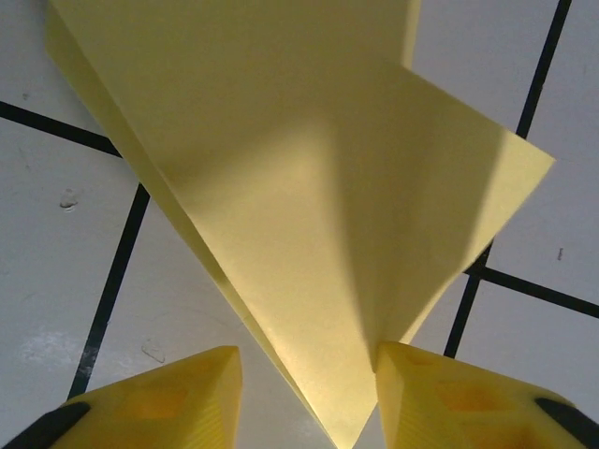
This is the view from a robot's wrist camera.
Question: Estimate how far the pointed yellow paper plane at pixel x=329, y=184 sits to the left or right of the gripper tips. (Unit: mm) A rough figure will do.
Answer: 6 mm right

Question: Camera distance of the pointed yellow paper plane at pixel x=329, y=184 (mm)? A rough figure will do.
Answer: around 103 mm

